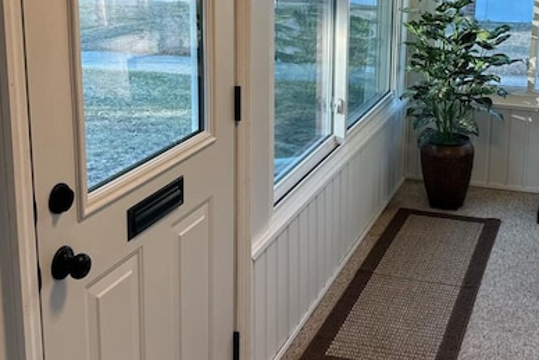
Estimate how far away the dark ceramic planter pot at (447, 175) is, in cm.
445.5
